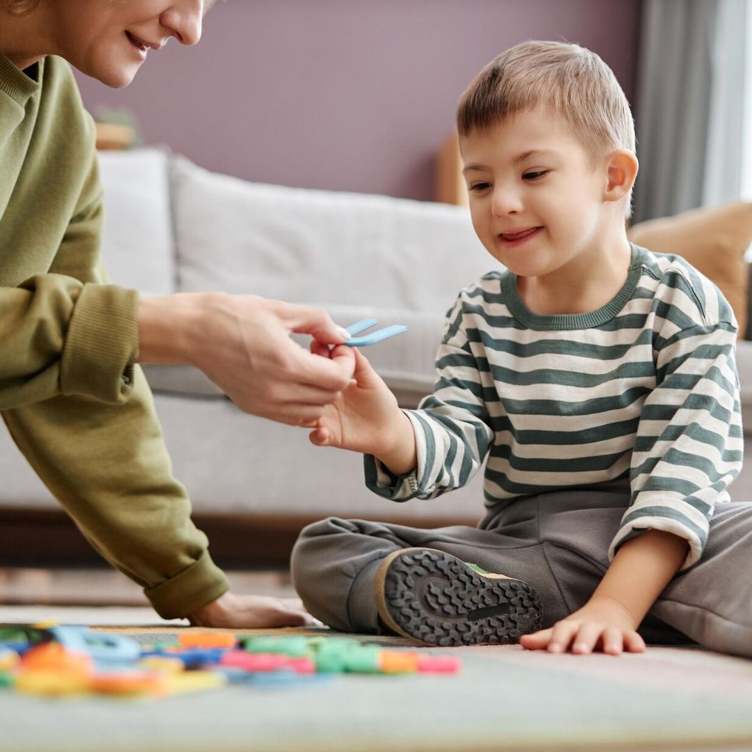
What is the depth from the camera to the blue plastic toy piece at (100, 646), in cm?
59.4
